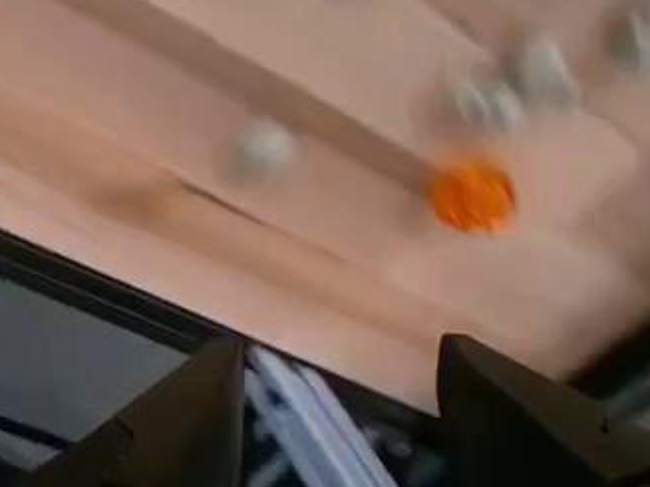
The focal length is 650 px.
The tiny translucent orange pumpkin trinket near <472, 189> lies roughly 0.09 meters from the fingertips.
